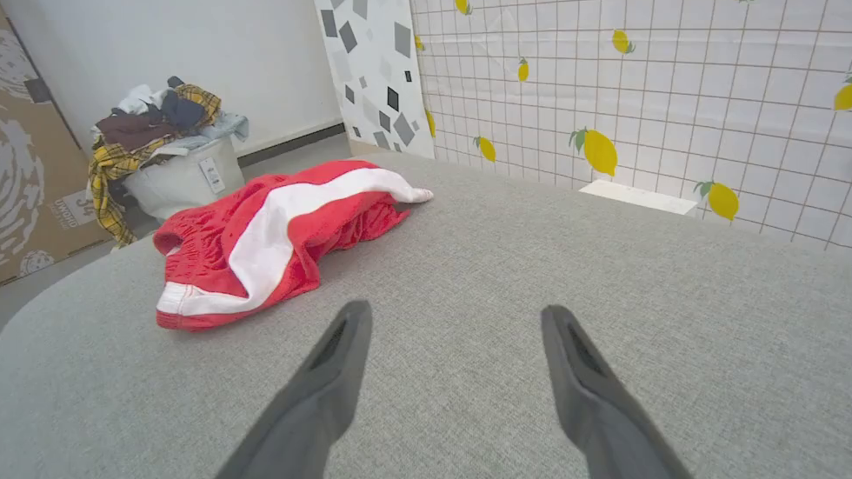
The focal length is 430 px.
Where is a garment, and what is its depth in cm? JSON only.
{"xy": [276, 238], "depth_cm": 27.9}
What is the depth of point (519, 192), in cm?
42.0
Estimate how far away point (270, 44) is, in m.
1.63
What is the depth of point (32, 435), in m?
0.27
